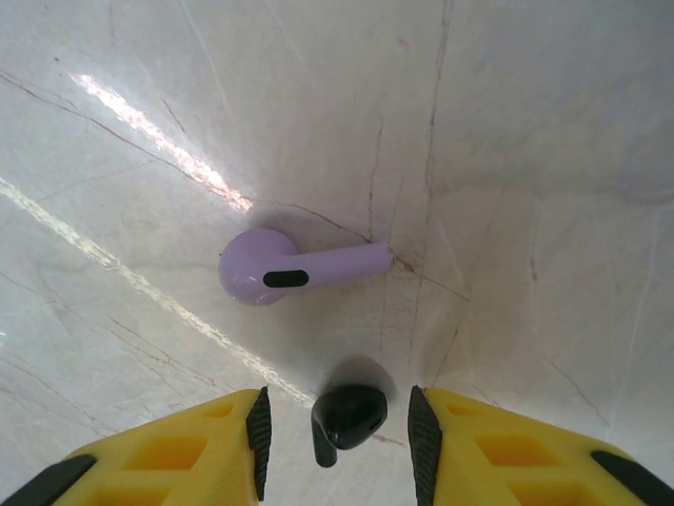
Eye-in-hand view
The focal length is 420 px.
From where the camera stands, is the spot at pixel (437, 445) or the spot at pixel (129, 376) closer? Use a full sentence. Comparing the spot at pixel (437, 445) and the spot at pixel (129, 376), the smaller distance from the camera belongs to the spot at pixel (437, 445).
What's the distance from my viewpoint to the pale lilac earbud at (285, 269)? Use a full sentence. Looking through the camera, the pale lilac earbud at (285, 269) is about 7.2 centimetres away.
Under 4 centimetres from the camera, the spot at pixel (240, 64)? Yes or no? No.
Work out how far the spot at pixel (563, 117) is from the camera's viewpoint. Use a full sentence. The spot at pixel (563, 117) has a depth from the camera of 6.5 centimetres.
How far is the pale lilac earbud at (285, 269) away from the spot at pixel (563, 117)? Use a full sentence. The segment joining the pale lilac earbud at (285, 269) and the spot at pixel (563, 117) has a length of 5.1 centimetres.
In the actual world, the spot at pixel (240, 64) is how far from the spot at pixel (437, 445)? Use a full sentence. distance from the spot at pixel (240, 64) to the spot at pixel (437, 445) is roughly 7.2 centimetres
